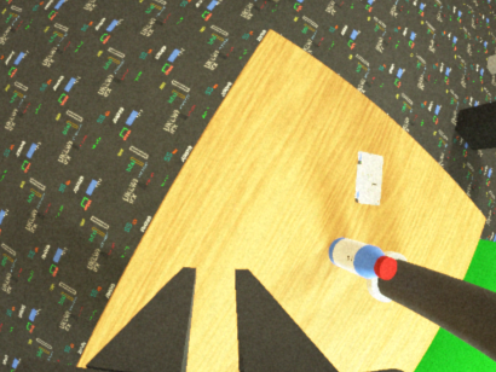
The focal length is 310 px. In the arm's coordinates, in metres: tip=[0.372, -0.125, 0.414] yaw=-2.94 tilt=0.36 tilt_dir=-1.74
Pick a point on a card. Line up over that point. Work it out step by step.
Card: at (368, 179)
Where the gripper would land: (187, 216)
Gap right in the picture ≈ 0.298 m
Gap up in the picture ≈ 0.068 m
Picture right, in the arm's axes = (cos(yaw), sin(yaw)) = (cos(-2.94), sin(-2.94)) = (-0.980, -0.200)
Picture up, in the arm's axes = (-sin(yaw), cos(yaw)) = (0.200, -0.980)
Move = gap right × picture right + gap up × picture up = 0.298 × (-0.980, -0.200) + 0.068 × (0.200, -0.980) = (-0.278, -0.126) m
New position = tip + move = (0.372, -0.125) + (-0.278, -0.126) = (0.094, -0.251) m
Length of the move = √((-0.278)² + (-0.126)²) = 0.305 m
Lined up already (within 0.02 m)? 0.305 ≥ 0.02, so no
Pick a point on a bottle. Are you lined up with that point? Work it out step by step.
Bottle: at (362, 259)
Where the gripper would land: (187, 216)
Gap right in the picture ≈ 0.228 m
Gap up in the picture ≈ -0.047 m
Picture right, in the arm's axes = (cos(yaw), sin(yaw)) = (cos(-2.94), sin(-2.94)) = (-0.980, -0.200)
Picture up, in the arm's axes = (-sin(yaw), cos(yaw)) = (0.200, -0.980)
Move = gap right × picture right + gap up × picture up = 0.228 × (-0.980, -0.200) + (-0.047) × (0.200, -0.980) = (-0.233, 0.000) m
New position = tip + move = (0.372, -0.125) + (-0.233, 0.000) = (0.139, -0.125) m
Length of the move = √((-0.233)² + 0.000²) = 0.233 m
Lined up (within 0.02 m)? 0.233 ≥ 0.02, so no
